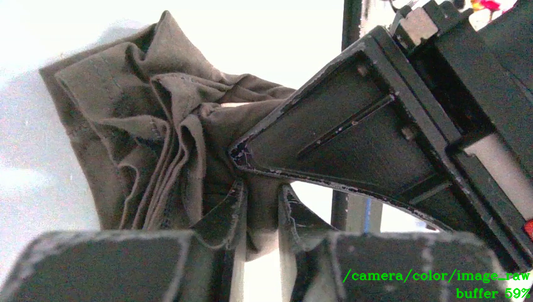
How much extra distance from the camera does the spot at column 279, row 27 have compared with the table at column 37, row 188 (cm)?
8.9
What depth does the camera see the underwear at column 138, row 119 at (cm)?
10.5
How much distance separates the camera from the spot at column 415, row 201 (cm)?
10.6
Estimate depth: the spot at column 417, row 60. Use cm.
9.8
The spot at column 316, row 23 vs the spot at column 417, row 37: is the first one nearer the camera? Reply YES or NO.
NO
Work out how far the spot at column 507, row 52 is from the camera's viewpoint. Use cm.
8.9
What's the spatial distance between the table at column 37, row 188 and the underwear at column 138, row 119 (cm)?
4.3
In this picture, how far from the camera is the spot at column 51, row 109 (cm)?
9.8
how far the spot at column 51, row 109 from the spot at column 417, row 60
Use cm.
13.5
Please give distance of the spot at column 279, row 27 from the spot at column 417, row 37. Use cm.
12.3
